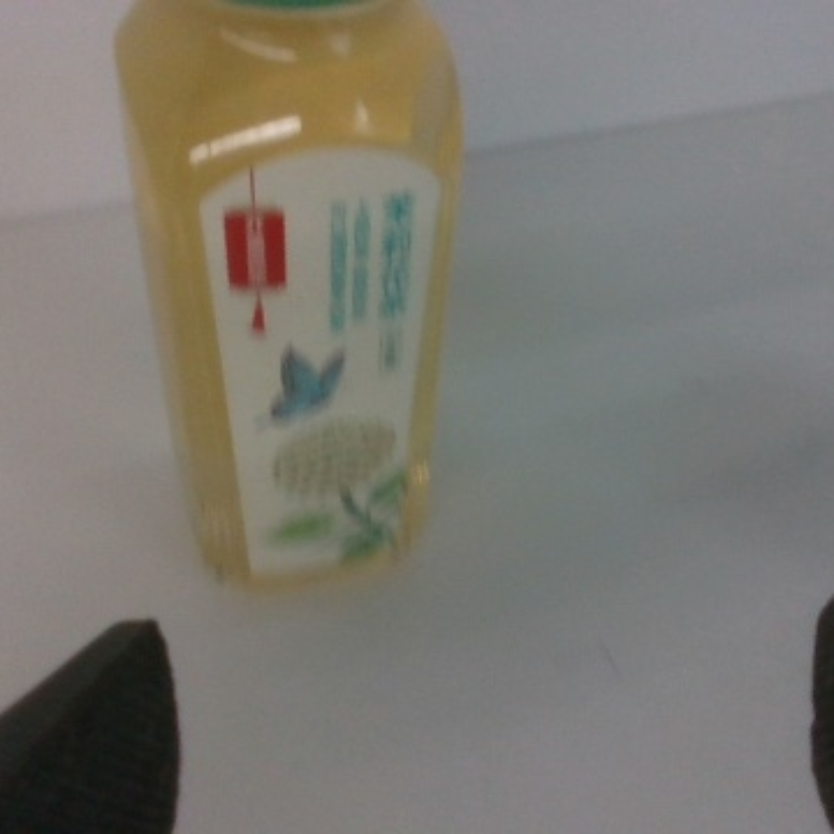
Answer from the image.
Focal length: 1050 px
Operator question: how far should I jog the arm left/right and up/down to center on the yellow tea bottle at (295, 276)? 3.6 cm to the left, then 2.6 cm up
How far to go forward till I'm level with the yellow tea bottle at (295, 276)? 9.3 cm
